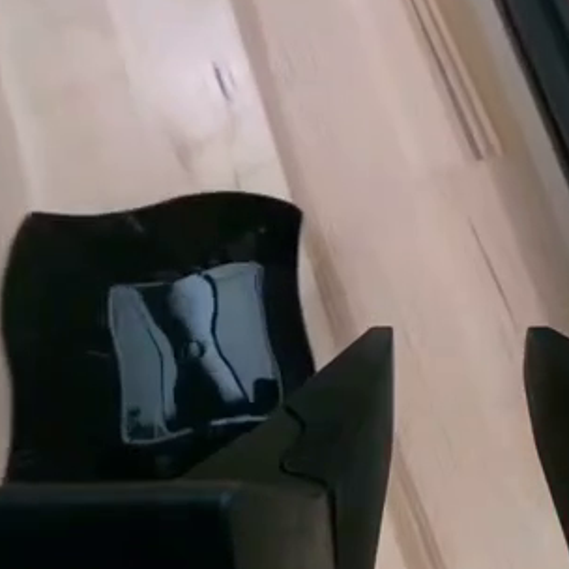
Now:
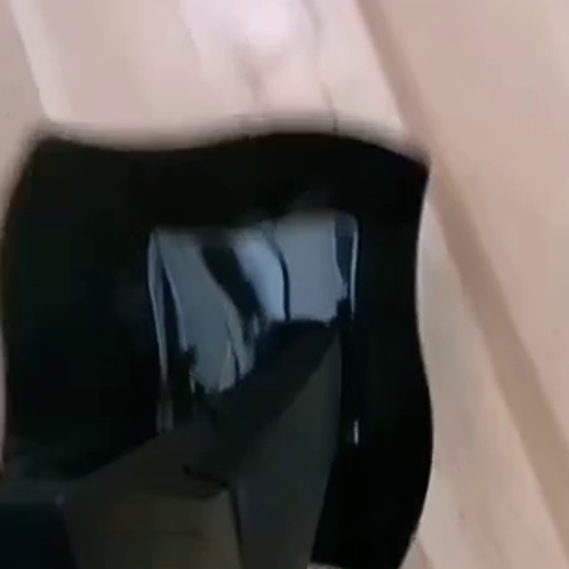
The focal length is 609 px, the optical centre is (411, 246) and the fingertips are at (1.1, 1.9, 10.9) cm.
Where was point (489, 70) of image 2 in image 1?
[354, 162]
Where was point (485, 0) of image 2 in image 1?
[355, 114]
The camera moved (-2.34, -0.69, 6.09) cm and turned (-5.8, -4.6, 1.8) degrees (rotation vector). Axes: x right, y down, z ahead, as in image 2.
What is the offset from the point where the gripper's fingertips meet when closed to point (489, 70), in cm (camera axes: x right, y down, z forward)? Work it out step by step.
Same point in image 1: (354, 162)
Lens distortion: small
Corrected for the turn = (354, 162) rotated by (5.8, 4.6, -1.8) degrees = (399, 100)
Disparity in x = 399 - 489 = -90 px
Pixels from centre = 399 - 411 = -12 px
Depth = (focal length * move right - pixels from centre * move ahead) / disparity = (609 * (-2.34) - (-12) * 6.09) / (-90) = (-1425.06 - (-73.08)) / (-90) = -1351.98 / (-90) = 15.0 cm
Right of the camera = (x - centre x) * depth / focal length = (489 - 411) * 15.0 / 609 = 1.9 cm
Down from the camera = (y - centre y) * depth / focal length = (70 - 246) * 15.0 / 609 = -4.3 cm
Offset = (right, down, depth) - fingertips = (1.9, -4.3, 15.0) - (1.1, 1.9, 10.9) = (0.8, -6.2, 4.1) cm
Between the fingers? no
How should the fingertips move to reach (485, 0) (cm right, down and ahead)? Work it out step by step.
Same point in image 1: (355, 114)
Lens distortion: small
Corrected for the turn = (355, 114) rotated by (5.8, 4.6, -1.8) degrees = (398, 50)
Disparity in x = 398 - 485 = -87 px
Pixels from centre = 398 - 411 = -13 px
Depth = (focal length * move right - pixels from centre * move ahead) / disparity = (609 * (-2.34) - (-13) * 6.09) / (-87) = (-1425.06 - (-79.17)) / (-87) = -1345.89 / (-87) = 15.5 cm
Right of the camera = (x - centre x) * depth / focal length = (485 - 411) * 15.5 / 609 = 1.9 cm
Down from the camera = (y - centre y) * depth / focal length = (0 - 246) * 15.5 / 609 = -6.3 cm
Offset = (right, down, depth) - fingertips = (1.9, -6.3, 15.5) - (1.1, 1.9, 10.9) = (0.8, -8.2, 4.6) cm
Between the fingers? no
